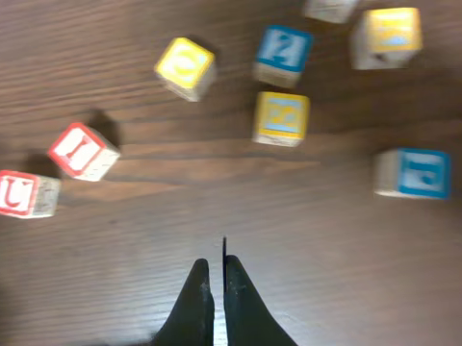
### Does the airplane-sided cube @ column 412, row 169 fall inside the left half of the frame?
no

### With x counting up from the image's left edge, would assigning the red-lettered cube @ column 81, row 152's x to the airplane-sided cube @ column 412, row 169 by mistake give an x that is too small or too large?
too small

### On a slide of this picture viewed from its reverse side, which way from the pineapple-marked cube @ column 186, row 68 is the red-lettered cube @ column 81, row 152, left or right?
right

